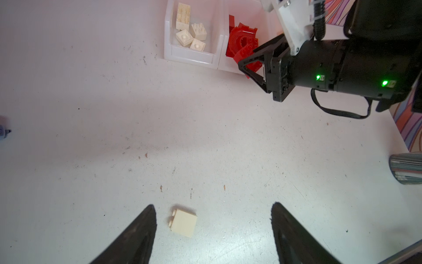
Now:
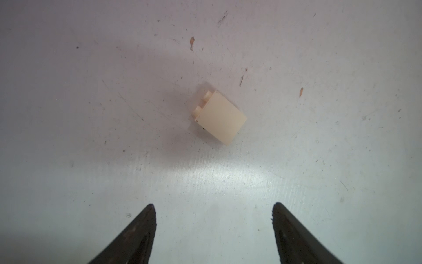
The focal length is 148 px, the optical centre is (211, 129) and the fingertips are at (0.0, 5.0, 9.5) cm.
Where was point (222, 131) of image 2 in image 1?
[185, 230]
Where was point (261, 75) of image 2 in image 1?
[200, 188]
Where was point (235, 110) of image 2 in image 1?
[190, 215]
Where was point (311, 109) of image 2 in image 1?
[234, 193]
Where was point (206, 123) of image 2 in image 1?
[176, 229]
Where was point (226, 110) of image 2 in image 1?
[185, 218]
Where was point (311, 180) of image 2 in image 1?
[252, 236]
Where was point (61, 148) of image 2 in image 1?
out of view
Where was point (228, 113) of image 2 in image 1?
[187, 219]
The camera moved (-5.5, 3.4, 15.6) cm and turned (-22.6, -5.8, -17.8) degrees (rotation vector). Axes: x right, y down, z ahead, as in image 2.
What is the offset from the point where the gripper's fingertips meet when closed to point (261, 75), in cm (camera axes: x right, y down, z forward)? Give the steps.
In image 1: (200, 188)
Lens distortion: small
Corrected for the turn = (200, 188) rotated by (22.6, 5.8, 17.8) degrees = (208, 124)
Parallax in x = 208 − 261 = -53 px
Pixels from centre = 208 − 211 = -3 px
Depth = (focal length × move right − pixels from centre × move ahead) / parallax = (148 × (-5.5) − (-3) × 15.6) / (-53) = (-814 − (-46.8)) / (-53) = -767.2 / (-53) = 14.5 cm
Right of the camera ≈ 4.9 cm
Down from the camera ≈ -5.0 cm
Offset = (right, down, depth) − fingertips = (4.9, -5.0, 14.5) − (0.0, 5.0, 9.5) = (4.9, -10.0, 5.0) cm
Between the fingers? no
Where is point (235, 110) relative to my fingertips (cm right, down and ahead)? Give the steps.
In image 1: (190, 215)
Lens distortion: small, but non-square pixels can throw off triangulation
Estimated depth ≈ 13.2 cm
Right of the camera = (x − centre x) × depth / focal length = (235 − 211) × 13.2 / 148 = 2.1 cm
Down from the camera = (y − centre y) × depth / focal length = (110 − 129) × 13.2 / 148 = -1.7 cm
Offset = (right, down, depth) − fingertips = (2.1, -1.7, 13.2) − (0.0, 5.0, 9.5) = (2.1, -6.7, 3.7) cm
Between the fingers? no
